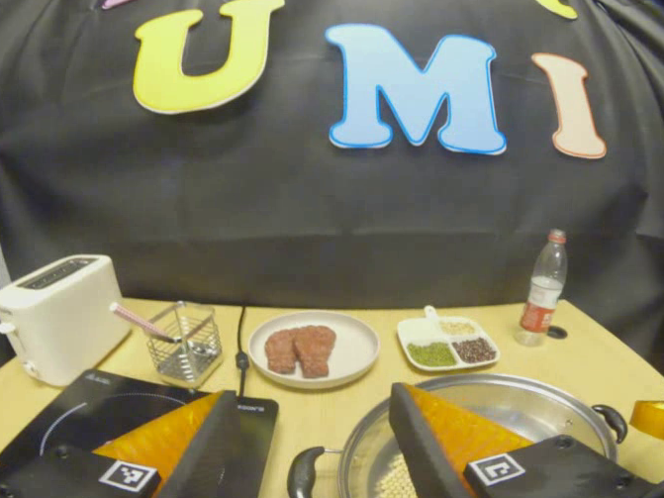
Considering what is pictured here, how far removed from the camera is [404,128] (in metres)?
0.56

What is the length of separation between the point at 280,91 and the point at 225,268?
1.382 feet

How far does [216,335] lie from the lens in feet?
1.47

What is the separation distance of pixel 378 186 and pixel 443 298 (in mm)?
303

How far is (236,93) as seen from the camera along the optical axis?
530 millimetres

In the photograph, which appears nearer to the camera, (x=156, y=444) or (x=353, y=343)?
(x=156, y=444)

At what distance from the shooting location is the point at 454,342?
1.627 ft

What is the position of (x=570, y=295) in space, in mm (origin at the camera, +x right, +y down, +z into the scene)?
(629, 130, 648)

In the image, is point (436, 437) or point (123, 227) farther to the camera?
point (123, 227)

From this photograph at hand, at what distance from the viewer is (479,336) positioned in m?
0.51

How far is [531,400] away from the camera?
0.28 meters

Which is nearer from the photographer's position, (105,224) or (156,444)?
(156,444)

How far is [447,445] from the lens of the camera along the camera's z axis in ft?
0.28

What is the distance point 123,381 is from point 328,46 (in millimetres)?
737

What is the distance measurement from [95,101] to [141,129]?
178mm

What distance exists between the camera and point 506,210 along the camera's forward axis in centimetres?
59.7

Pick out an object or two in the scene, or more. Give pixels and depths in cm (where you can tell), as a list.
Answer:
- cooktop [96, 400]: 25.9 cm
- wire basket [184, 345]
- water bottle [541, 290]
- pot [521, 404]: 28.7 cm
- white toaster [61, 315]: 32.3 cm

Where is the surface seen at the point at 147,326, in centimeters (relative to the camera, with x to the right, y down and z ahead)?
(-24.5, 11.7, 36.1)
